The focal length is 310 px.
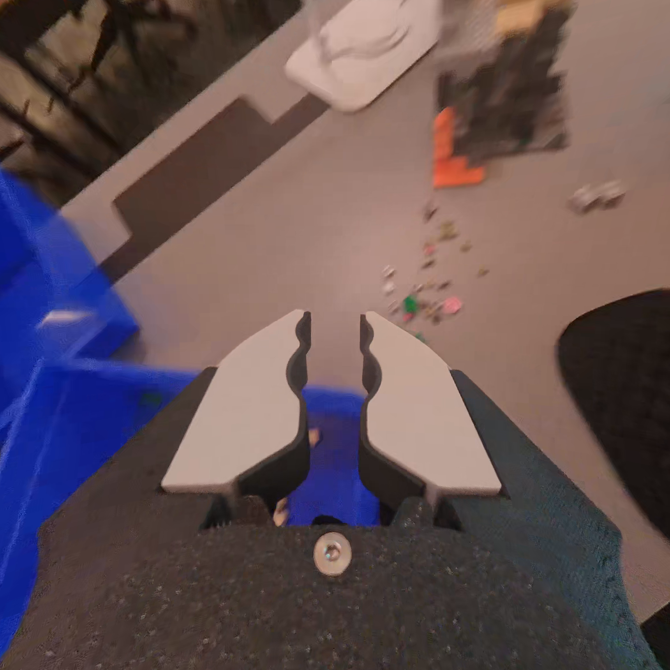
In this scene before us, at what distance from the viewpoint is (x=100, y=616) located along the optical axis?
0.042 metres

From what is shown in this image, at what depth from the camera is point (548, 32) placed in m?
0.294

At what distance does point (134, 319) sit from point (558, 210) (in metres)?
0.480

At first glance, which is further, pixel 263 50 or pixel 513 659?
pixel 263 50

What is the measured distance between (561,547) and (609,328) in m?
0.264

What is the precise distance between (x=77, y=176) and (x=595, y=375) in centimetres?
231.8

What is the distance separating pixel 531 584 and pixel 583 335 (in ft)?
0.881

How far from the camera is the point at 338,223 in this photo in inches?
14.20

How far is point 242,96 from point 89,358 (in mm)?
416

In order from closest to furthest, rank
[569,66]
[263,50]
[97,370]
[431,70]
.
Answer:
[97,370], [569,66], [431,70], [263,50]

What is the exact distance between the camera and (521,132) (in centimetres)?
32.8

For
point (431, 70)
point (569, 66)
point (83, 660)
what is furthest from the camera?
point (431, 70)

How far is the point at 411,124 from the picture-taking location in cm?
37.4

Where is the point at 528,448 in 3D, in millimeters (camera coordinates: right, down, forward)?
(44, 26, 70)

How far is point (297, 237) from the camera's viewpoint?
370mm

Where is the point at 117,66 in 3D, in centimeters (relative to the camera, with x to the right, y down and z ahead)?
(-128.9, -158.7, 188.7)

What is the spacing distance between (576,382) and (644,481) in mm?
76

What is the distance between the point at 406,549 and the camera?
0.049m

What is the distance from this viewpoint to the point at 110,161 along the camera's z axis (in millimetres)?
1662

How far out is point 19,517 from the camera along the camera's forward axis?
26.3cm

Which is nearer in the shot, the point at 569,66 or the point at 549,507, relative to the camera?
the point at 549,507

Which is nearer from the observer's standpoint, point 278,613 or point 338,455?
point 278,613

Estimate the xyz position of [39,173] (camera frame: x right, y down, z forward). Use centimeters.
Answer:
(-158.8, -86.5, 171.3)
